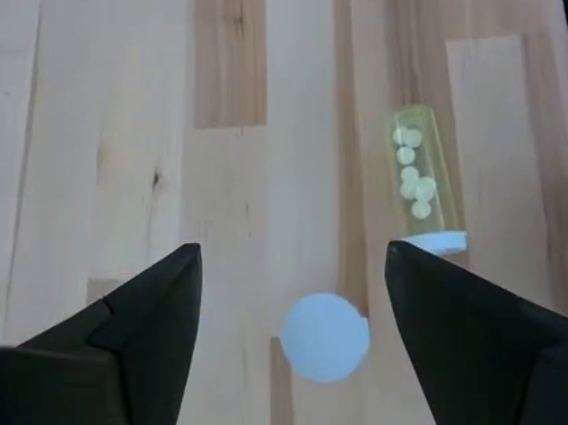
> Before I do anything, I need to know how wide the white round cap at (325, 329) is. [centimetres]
Approx. 2.6 cm.
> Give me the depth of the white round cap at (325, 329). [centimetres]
Approx. 13.3 cm.
